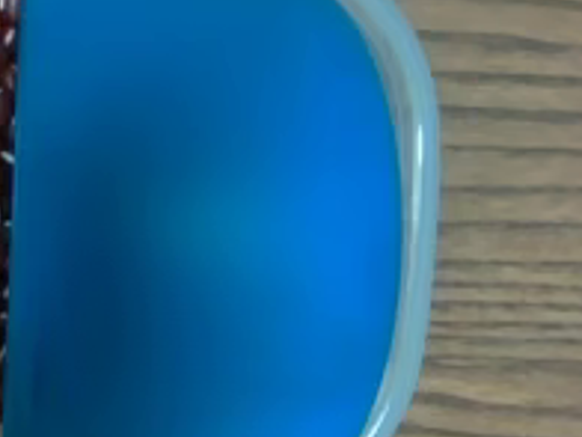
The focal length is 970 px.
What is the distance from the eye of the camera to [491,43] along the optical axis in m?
0.28

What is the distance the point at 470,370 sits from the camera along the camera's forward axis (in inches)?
11.18

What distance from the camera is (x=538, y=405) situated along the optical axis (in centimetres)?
29.2

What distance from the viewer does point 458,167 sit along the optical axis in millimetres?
278

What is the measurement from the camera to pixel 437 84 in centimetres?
27.3

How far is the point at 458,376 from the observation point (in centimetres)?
28.3

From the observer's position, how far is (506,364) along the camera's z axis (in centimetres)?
28.7

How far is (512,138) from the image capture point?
28.2 centimetres

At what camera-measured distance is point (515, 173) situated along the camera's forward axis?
28.3cm
